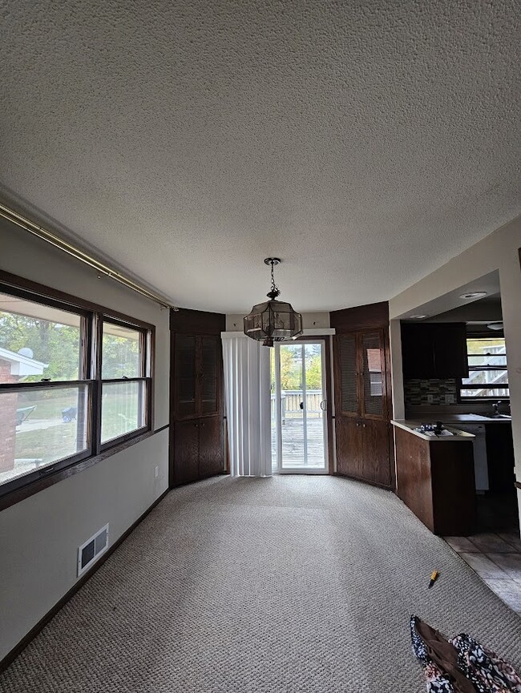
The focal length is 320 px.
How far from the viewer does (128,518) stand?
117 inches

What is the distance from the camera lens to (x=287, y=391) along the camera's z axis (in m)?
4.82

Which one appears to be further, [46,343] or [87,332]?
[87,332]

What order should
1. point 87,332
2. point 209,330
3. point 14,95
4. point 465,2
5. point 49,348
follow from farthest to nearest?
point 209,330
point 87,332
point 49,348
point 14,95
point 465,2

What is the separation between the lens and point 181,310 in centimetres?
439

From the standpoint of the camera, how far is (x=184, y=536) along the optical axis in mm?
2902

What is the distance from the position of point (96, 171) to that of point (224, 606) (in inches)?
100

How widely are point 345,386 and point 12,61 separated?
4.33 metres

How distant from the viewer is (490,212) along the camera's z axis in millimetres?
1798

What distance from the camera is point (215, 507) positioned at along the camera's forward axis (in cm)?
351

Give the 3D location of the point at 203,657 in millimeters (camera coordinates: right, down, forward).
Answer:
(-296, 1627, 1662)

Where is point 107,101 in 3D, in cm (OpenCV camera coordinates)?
(-50, -80, 103)

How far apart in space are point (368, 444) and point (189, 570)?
267 centimetres

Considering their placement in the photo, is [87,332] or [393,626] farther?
[87,332]

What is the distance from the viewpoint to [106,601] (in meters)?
2.08

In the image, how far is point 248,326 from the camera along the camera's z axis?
241 cm

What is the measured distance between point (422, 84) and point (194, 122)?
750 mm

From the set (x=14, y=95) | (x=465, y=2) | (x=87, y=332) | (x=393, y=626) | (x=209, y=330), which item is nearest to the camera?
(x=465, y=2)

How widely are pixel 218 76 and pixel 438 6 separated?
0.59 metres

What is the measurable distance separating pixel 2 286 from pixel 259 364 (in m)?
3.30

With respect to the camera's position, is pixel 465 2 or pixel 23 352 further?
pixel 23 352

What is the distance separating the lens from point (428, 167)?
1.39 metres

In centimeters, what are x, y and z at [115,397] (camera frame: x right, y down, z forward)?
(-136, 48, 298)
